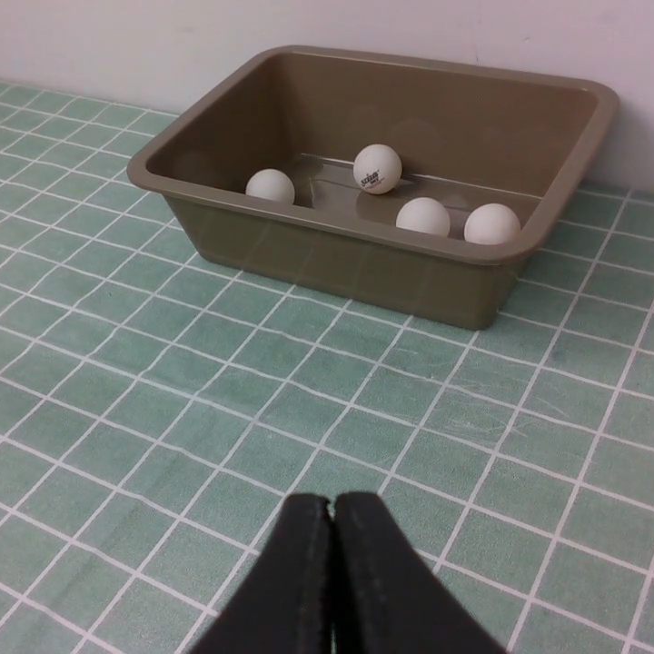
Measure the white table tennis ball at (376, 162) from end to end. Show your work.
Real size ≈ 3.6 cm
Edges: (376, 144), (376, 193)
Apparent size = 193 - 144 = 49 px
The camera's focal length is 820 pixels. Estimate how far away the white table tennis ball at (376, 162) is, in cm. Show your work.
Depth = focal length * real size / apparent size = 820 * 3.6 / 49 = 60.2 cm
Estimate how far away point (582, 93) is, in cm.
54.5
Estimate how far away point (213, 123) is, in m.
0.571
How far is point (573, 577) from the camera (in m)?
0.377
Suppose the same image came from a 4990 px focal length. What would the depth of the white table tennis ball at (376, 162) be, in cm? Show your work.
Depth = focal length * real size / apparent size = 4990 * 3.6 / 49 = 366.6 cm
